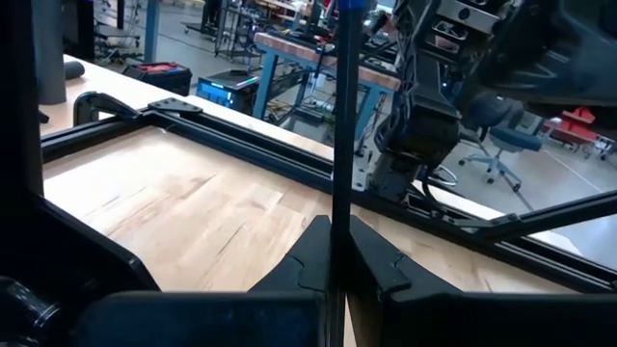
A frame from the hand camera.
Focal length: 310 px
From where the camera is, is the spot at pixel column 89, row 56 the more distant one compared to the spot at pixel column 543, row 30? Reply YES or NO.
YES
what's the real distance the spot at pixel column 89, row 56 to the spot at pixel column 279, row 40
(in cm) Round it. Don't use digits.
Two hundred fifty-two centimetres
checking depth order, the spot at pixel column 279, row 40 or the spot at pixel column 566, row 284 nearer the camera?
The spot at pixel column 566, row 284
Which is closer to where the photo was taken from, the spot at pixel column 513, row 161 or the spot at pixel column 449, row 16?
The spot at pixel column 449, row 16
